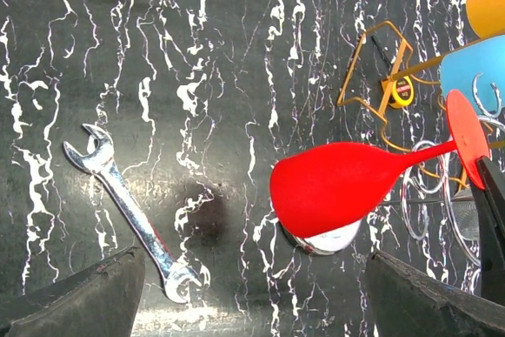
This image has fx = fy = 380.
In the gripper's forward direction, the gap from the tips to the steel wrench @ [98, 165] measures 21.4 centimetres.
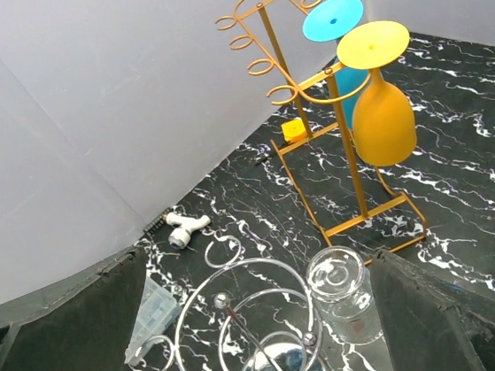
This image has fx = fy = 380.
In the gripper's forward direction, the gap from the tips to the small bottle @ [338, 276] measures 10.2 centimetres.
